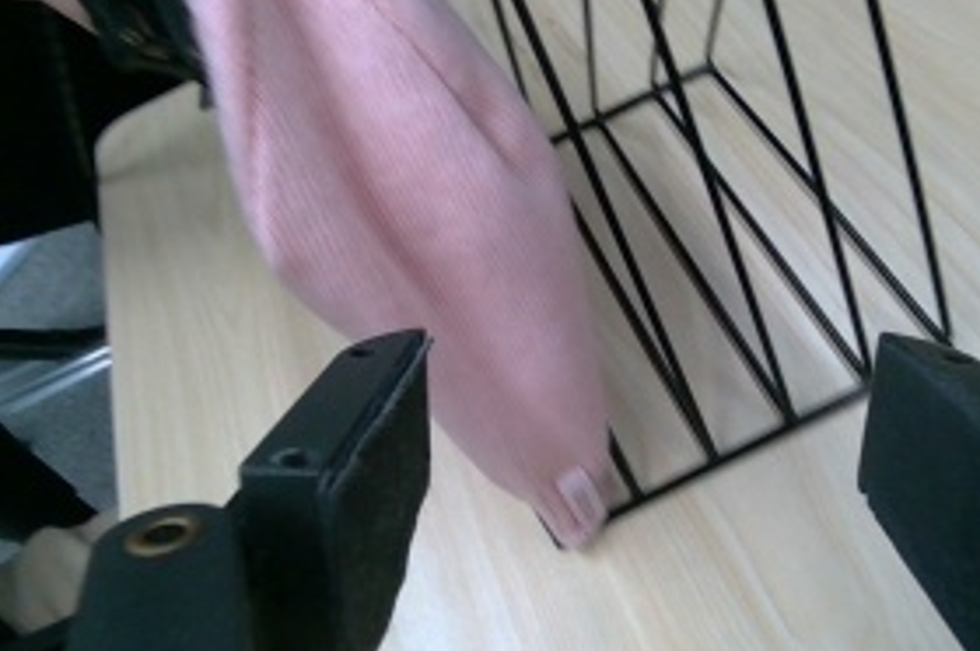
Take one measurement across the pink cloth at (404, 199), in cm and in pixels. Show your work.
True size ≈ 6.9 cm
Edge pixels: (286, 278), (530, 115)
Apparent size = √((530 − 286)² + (278 − 115)²) = 293 px
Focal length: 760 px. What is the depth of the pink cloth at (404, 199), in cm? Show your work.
Depth = focal length × true size / apparent size = 760 × 6.9 / 293 = 17.9 cm
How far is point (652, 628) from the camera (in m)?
0.25
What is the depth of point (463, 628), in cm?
26.9
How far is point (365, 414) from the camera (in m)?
0.08
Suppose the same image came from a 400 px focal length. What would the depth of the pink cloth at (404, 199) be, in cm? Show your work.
Depth = focal length × true size / apparent size = 400 × 6.9 / 293 = 9.4 cm
